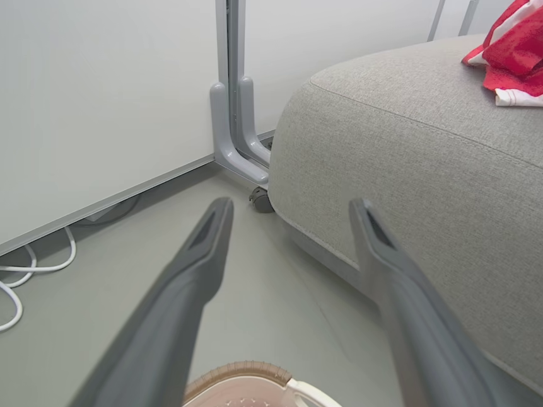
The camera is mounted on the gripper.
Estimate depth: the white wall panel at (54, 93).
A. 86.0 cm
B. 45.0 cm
B
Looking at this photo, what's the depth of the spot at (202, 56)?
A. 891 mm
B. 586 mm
B
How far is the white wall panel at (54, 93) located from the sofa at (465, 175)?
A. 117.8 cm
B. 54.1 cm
B
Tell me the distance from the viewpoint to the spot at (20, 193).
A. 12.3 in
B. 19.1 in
B
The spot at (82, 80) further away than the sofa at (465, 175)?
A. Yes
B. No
A
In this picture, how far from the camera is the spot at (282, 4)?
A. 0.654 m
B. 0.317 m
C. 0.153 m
A
